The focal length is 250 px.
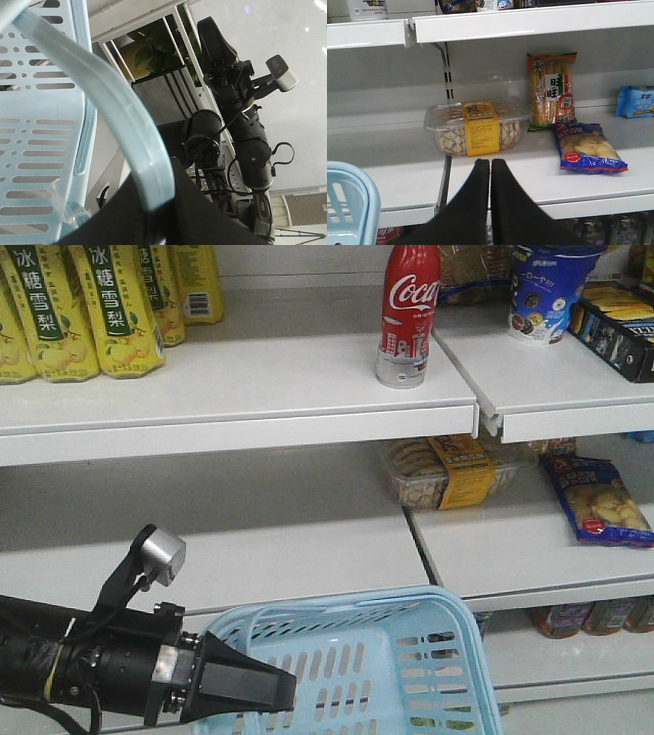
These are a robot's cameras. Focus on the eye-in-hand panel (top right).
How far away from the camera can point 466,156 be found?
0.55m

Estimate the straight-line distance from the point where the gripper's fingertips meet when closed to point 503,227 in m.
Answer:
0.06

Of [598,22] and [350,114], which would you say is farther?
[350,114]

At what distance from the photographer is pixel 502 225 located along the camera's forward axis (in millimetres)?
66

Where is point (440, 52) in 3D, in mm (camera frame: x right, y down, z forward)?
(-137, -169, 675)

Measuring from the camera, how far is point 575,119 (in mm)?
666

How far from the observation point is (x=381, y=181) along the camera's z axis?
1.639 ft

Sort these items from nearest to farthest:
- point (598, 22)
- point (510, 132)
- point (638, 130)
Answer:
1. point (598, 22)
2. point (510, 132)
3. point (638, 130)

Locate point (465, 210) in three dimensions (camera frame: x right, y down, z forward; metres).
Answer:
(-0.008, 0.028, 0.074)

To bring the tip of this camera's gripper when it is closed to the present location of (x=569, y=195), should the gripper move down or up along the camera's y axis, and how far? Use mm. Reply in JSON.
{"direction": "down", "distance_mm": 101}

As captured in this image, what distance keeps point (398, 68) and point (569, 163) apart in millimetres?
502

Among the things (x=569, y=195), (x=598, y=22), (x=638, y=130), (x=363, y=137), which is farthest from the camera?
(x=363, y=137)

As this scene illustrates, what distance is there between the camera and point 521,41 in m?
0.68

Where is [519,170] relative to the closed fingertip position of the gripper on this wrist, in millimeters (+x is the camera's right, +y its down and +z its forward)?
(54, 77, 369)

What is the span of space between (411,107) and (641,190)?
23.20 inches

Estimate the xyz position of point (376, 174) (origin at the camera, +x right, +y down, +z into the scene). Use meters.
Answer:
(-0.237, 0.122, 0.521)

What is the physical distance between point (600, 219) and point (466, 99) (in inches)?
17.79

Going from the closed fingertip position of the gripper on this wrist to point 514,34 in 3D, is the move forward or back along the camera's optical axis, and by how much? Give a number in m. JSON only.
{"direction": "forward", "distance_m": 0.197}

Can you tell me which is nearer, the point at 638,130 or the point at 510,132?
the point at 510,132

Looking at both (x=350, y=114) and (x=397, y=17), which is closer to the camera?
(x=397, y=17)

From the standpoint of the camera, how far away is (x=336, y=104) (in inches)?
28.30

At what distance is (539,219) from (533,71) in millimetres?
637

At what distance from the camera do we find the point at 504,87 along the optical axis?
0.72 m

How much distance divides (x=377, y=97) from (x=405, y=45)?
17.90 inches

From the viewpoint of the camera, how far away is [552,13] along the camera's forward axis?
30.5 centimetres

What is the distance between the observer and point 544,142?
0.58 m

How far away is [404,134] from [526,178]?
0.39 m
